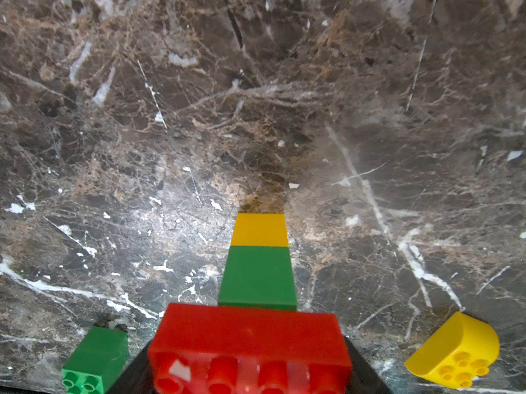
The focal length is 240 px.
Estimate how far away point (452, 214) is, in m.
0.155
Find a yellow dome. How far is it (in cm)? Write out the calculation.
Position in the image: (454, 353)
Opposite edges: (432, 382), (488, 325)
Span in pixels = sqrt((488 - 432)**2 + (382 - 325)**2) = 80 px
True span ~ 5.9 cm
Distance = focal length * true span / span in pixels = 240 * 5.9 / 80 = 17.7 cm
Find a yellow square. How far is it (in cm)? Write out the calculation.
Position in the image: (258, 228)
Opposite edges: (234, 229), (286, 230)
Span in pixels = sqrt((286 - 234)**2 + (230 - 229)**2) = 52 px
True span ~ 3.1 cm
Distance = focal length * true span / span in pixels = 240 * 3.1 / 52 = 14.3 cm
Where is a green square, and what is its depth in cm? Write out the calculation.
Position in the image: (257, 277)
Opposite edges: (223, 274), (293, 279)
Span in pixels = sqrt((293 - 223)**2 + (279 - 274)**2) = 70 px
True span ~ 3.1 cm
Distance = focal length * true span / span in pixels = 240 * 3.1 / 70 = 10.6 cm
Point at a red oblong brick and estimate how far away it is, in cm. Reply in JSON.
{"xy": [249, 357], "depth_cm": 7.4}
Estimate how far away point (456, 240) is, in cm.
16.1
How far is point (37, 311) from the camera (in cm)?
21.7
